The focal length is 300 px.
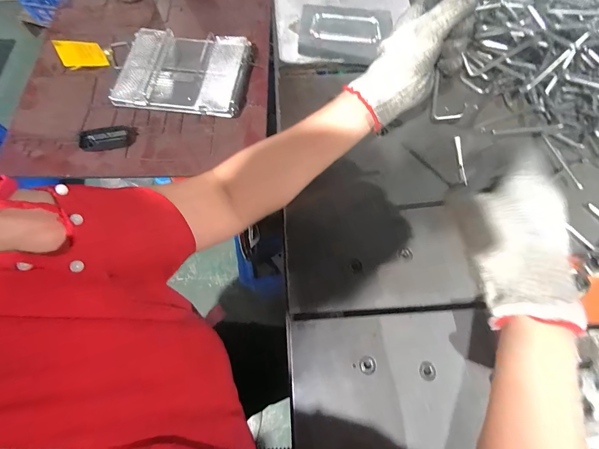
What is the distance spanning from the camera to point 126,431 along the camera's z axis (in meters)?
0.22

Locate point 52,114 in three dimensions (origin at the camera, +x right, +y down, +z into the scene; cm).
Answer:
(-62.5, -27.7, 76.3)

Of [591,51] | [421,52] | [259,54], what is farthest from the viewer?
[259,54]

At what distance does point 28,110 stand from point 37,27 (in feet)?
5.14

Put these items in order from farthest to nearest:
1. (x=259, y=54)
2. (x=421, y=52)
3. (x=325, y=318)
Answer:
(x=259, y=54)
(x=325, y=318)
(x=421, y=52)

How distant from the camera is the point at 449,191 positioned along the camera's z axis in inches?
15.60

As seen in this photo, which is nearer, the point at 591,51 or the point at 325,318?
the point at 325,318

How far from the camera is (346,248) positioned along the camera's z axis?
1.235 feet

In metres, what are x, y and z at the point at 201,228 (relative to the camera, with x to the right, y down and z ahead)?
(-0.115, 0.005, 0.352)

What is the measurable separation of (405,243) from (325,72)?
30.3 cm

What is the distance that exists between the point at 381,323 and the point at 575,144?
14.46 inches

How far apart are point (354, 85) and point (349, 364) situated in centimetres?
30.6

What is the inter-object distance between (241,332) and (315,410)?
1.193 feet

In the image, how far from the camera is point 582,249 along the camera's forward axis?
36.8cm

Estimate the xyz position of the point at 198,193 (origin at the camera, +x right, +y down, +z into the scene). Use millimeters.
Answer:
(-119, -36, 353)

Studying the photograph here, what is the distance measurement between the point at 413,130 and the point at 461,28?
0.472 ft

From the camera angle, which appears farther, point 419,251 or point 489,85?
point 489,85

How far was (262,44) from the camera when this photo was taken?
0.83 metres

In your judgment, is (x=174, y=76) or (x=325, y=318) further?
(x=174, y=76)

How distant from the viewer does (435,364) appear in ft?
1.07

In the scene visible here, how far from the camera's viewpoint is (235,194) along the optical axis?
0.36 m

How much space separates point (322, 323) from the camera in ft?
1.12

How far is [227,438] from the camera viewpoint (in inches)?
11.24
